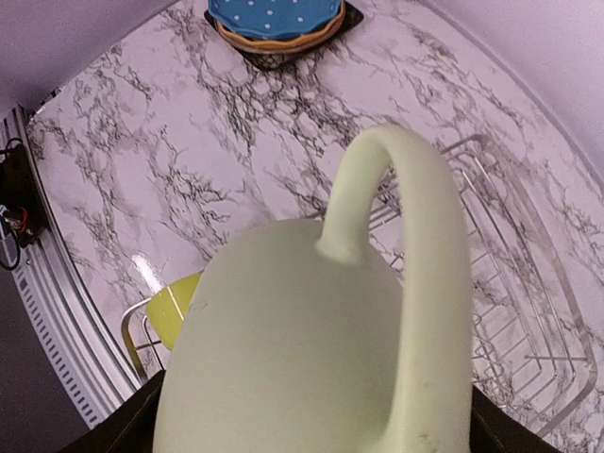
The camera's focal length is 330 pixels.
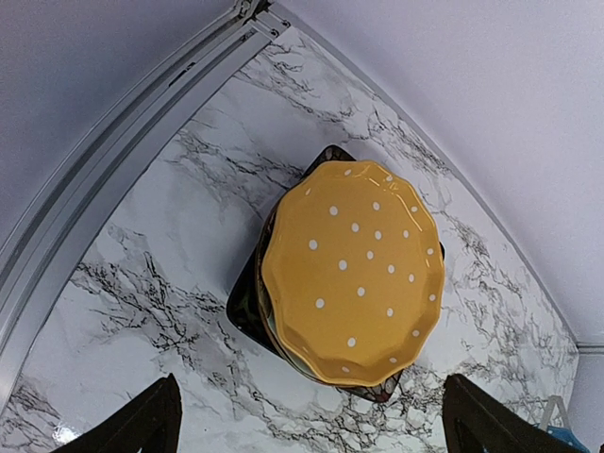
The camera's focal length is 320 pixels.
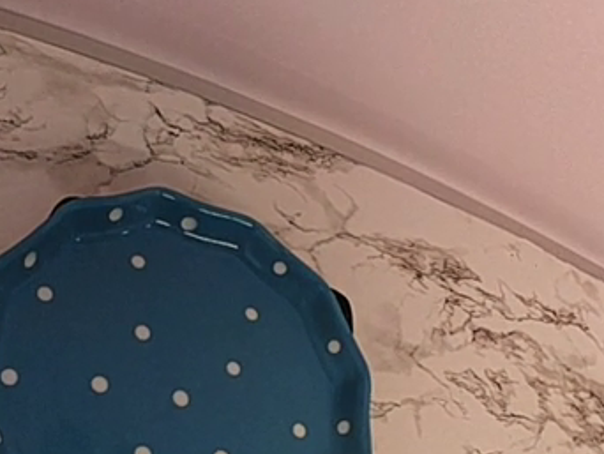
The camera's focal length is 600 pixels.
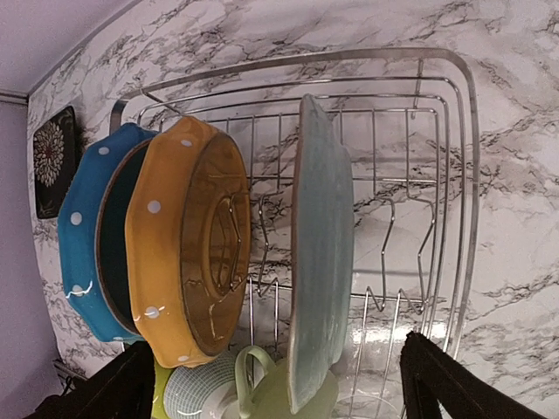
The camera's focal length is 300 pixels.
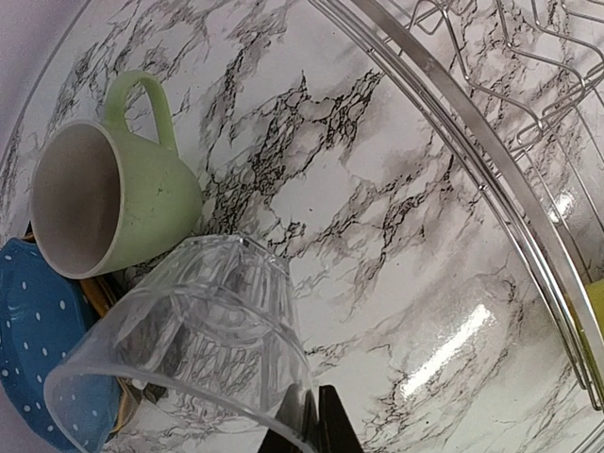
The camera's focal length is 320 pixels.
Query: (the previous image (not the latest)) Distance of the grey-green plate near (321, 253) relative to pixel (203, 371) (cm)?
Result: about 23.0 centimeters
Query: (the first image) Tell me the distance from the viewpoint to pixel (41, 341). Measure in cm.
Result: about 36.1 centimeters
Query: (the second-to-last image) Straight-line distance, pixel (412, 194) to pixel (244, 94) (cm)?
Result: about 21.0 centimeters
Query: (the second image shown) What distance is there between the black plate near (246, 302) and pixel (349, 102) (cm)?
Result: about 25.8 centimeters
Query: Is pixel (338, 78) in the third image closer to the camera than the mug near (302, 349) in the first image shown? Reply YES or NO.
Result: NO
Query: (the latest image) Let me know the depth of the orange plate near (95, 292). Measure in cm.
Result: about 19.6 centimeters
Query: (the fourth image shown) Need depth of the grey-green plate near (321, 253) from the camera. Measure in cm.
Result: about 11.7 centimeters
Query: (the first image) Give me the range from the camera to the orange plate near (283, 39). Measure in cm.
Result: about 38.5 centimeters
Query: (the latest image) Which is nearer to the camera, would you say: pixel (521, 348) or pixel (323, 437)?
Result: pixel (323, 437)
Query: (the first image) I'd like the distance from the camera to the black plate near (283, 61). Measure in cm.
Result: about 42.0 centimeters
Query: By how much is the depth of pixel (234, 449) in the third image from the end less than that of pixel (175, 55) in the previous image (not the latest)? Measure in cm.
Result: 10.5 centimeters
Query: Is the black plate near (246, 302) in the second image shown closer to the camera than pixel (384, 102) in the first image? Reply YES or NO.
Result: YES
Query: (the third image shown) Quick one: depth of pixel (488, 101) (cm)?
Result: about 45.8 centimeters
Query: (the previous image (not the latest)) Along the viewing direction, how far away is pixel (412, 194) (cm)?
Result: about 26.4 centimeters
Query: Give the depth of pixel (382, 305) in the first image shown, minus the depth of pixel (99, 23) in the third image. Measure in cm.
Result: -36.1 centimeters
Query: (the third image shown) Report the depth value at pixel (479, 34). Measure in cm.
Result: about 41.0 centimeters
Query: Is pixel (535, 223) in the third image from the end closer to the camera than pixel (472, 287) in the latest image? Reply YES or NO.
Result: NO
